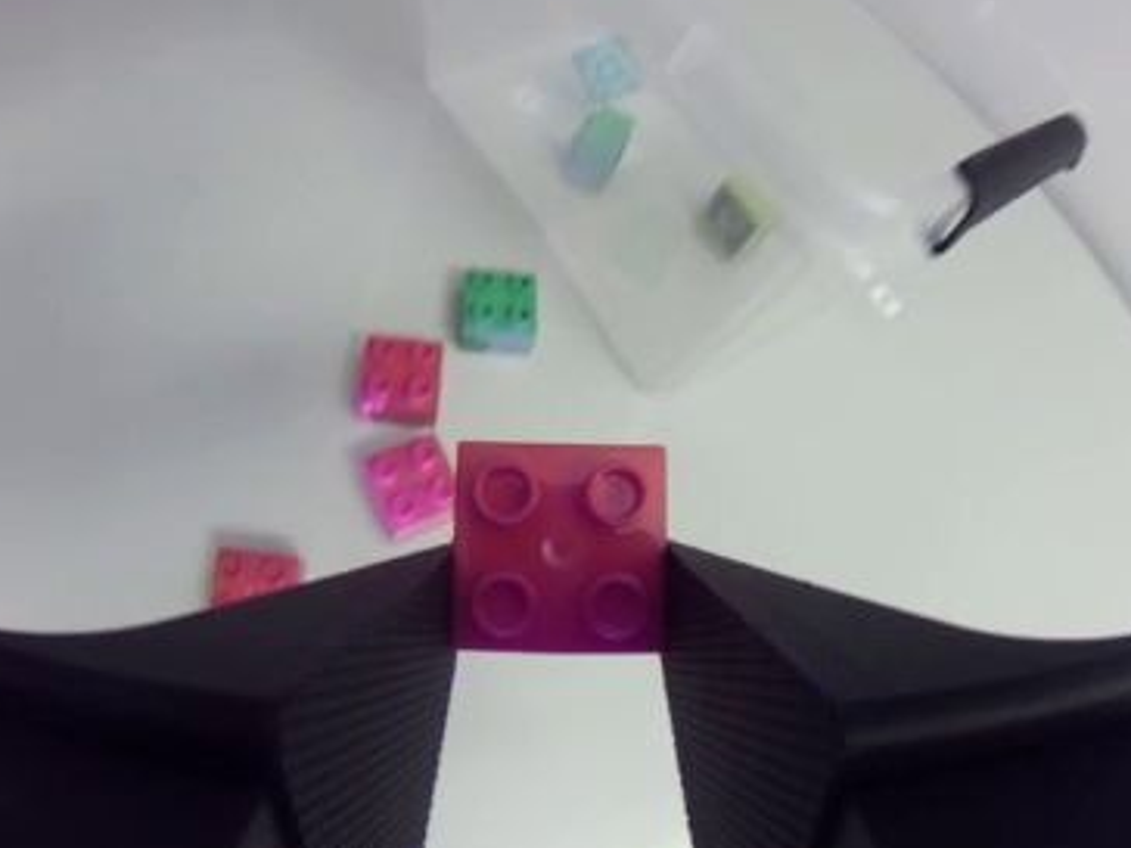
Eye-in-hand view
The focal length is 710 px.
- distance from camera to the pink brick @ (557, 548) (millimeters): 99
